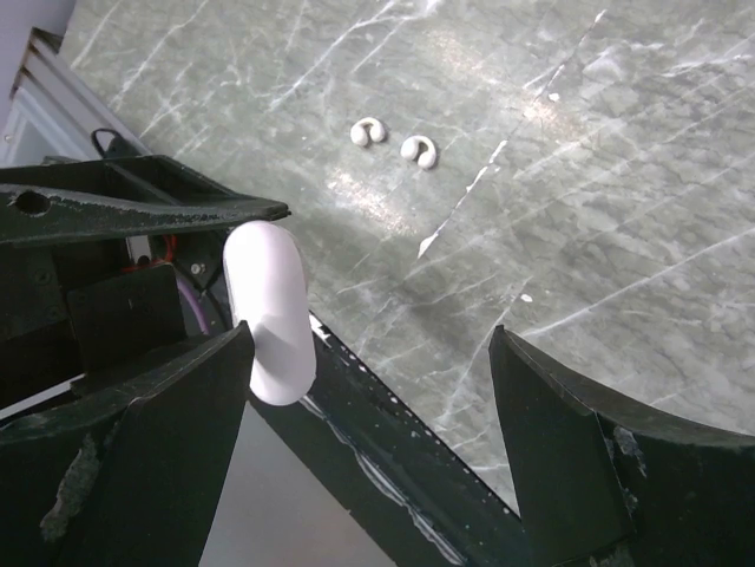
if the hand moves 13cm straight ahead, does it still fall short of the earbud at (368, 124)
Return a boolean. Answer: True
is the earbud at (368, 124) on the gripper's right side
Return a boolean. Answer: False
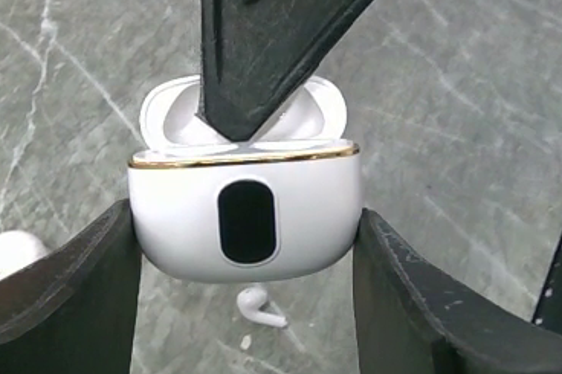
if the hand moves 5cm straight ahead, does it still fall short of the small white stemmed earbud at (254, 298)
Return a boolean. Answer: True
